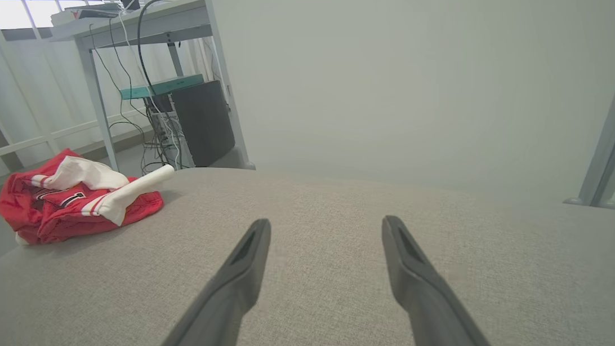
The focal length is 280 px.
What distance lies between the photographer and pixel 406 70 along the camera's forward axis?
2.183ft

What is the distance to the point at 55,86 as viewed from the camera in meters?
2.304

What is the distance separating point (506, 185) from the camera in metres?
0.646

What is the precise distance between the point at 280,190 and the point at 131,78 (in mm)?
2840

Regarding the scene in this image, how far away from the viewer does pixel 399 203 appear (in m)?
0.396

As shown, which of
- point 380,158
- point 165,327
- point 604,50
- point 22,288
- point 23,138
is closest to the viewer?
point 165,327

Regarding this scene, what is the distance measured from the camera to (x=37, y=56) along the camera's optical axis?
2.204m

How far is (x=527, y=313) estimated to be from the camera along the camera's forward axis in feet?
0.680

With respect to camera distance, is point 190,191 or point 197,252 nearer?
point 197,252

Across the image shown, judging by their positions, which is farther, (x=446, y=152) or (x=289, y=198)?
(x=446, y=152)

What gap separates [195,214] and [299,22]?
565mm

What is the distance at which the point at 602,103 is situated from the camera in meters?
0.508

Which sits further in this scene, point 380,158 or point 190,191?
point 380,158

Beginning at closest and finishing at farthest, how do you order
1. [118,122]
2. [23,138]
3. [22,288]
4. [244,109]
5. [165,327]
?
1. [165,327]
2. [22,288]
3. [244,109]
4. [23,138]
5. [118,122]

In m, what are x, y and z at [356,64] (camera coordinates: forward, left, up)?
(0.717, -0.122, 0.269)

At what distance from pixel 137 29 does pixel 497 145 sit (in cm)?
117.0

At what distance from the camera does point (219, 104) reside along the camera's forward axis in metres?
1.941

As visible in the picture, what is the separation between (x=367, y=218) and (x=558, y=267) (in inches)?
8.17

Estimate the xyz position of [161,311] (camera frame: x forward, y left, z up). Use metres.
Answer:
(0.268, 0.145, -0.137)

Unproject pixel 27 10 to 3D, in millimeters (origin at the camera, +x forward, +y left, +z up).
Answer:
(2148, 2061, 1193)

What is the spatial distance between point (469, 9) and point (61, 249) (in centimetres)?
82.8

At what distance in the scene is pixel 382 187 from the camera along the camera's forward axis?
18.01 inches

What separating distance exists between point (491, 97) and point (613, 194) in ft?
1.117
